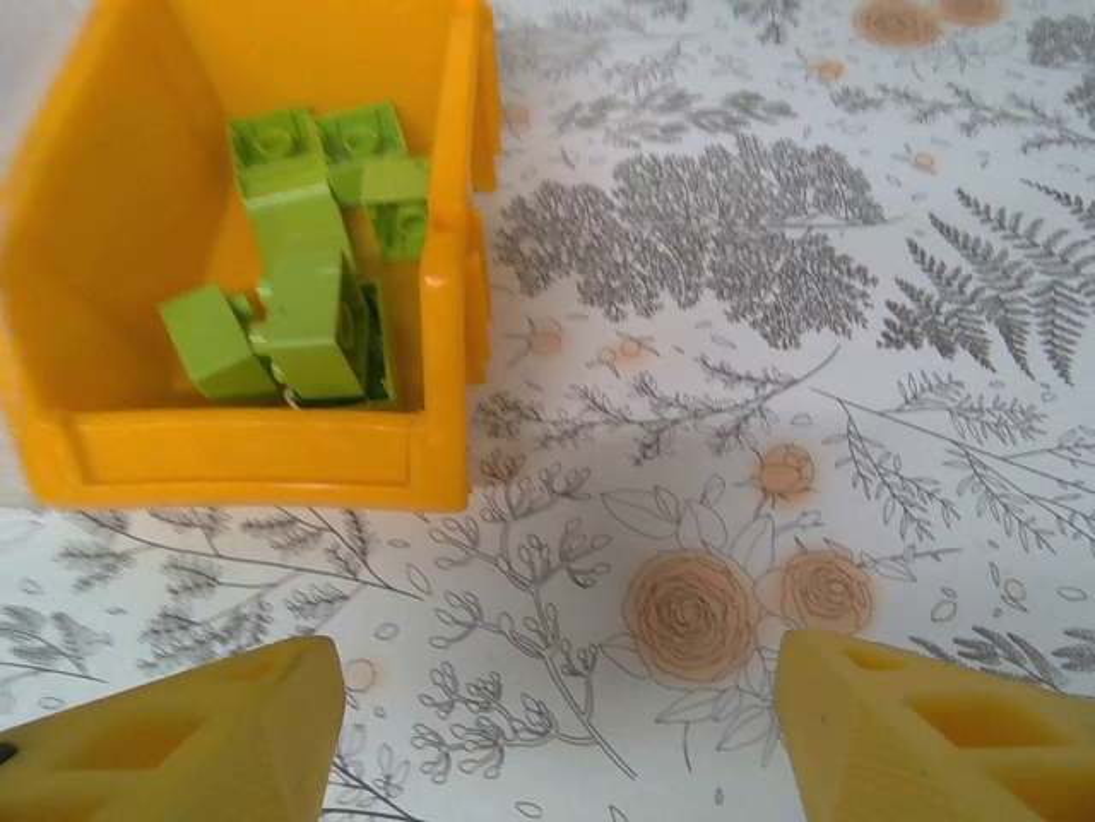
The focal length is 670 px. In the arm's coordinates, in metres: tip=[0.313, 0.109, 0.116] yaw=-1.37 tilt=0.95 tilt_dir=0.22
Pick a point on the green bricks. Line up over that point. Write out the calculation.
Green bricks: at (300, 291)
Spot straight below the gripper: (569, 722)
Error right in the picture ≈ -0.070 m
Error up in the picture ≈ 0.103 m
Picture right, in the arm's axes = (cos(yaw), sin(yaw)) = (cos(-1.37), sin(-1.37)) = (0.199, -0.980)
Picture up, in the arm's axes = (-sin(yaw), cos(yaw)) = (0.980, 0.199)
Move = error right × picture right + error up × picture up = -0.070 × (0.199, -0.980) + 0.103 × (0.980, 0.199) = (0.087, 0.089) m
Target = tip + move = (0.313, 0.109) + (0.087, 0.089) = (0.400, 0.198) m
Length of the move = √(0.087² + 0.089²) = 0.124 m
Lined up before moving (within 0.02 m)? 0.124 ≥ 0.02, so no
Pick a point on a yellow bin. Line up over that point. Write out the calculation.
Yellow bin: at (240, 454)
Spot straight below the gripper: (569, 722)
Error right in the picture ≈ -0.084 m
Error up in the picture ≈ 0.062 m
Picture right, in the arm's axes = (cos(yaw), sin(yaw)) = (cos(-1.37), sin(-1.37)) = (0.199, -0.980)
Picture up, in the arm's axes = (-sin(yaw), cos(yaw)) = (0.980, 0.199)
Move = error right × picture right + error up × picture up = -0.084 × (0.199, -0.980) + 0.062 × (0.980, 0.199) = (0.044, 0.095) m
Target = tip + move = (0.313, 0.109) + (0.044, 0.095) = (0.357, 0.204) m
Length of the move = √(0.044² + 0.095²) = 0.105 m
Lined up before moving (within 0.02 m)? 0.105 ≥ 0.02, so no
